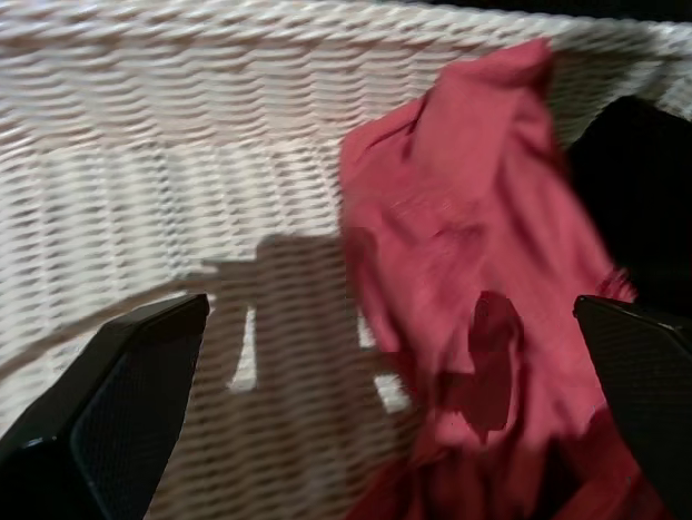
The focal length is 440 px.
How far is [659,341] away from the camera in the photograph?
8.1 cm

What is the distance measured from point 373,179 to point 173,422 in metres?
0.131

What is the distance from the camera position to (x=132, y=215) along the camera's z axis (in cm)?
18.2

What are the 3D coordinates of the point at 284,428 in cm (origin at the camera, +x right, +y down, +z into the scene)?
(-2.6, 7.1, 18.3)

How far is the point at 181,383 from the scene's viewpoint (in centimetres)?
9.5

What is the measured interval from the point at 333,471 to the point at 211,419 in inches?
2.21

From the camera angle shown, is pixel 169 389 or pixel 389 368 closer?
pixel 169 389

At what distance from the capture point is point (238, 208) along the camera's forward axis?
196 millimetres

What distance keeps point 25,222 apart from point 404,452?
0.604ft

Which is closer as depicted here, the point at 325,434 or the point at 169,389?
the point at 169,389

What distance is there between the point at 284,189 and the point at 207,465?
121mm

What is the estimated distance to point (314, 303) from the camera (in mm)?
199

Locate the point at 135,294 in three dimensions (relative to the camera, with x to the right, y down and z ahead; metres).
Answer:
(-0.087, 0.014, 0.178)

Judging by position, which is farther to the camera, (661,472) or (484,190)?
(484,190)

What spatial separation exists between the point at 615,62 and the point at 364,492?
0.231m

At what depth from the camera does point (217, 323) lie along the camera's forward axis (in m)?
0.185

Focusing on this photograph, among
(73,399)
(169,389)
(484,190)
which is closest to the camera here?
(73,399)

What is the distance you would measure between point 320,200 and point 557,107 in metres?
0.133

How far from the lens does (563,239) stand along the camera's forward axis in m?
0.175

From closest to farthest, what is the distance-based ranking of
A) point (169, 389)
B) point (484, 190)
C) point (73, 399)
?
point (73, 399)
point (169, 389)
point (484, 190)

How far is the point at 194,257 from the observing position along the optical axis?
0.616 ft

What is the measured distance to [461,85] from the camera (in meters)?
0.182

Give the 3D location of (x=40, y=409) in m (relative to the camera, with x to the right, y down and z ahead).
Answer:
(-0.046, 0.022, 0.064)
